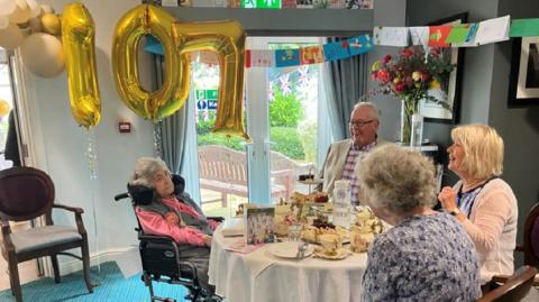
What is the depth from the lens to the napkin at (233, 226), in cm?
199.6
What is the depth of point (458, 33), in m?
2.61
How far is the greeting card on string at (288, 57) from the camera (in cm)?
341.4
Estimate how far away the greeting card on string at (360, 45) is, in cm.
327.9
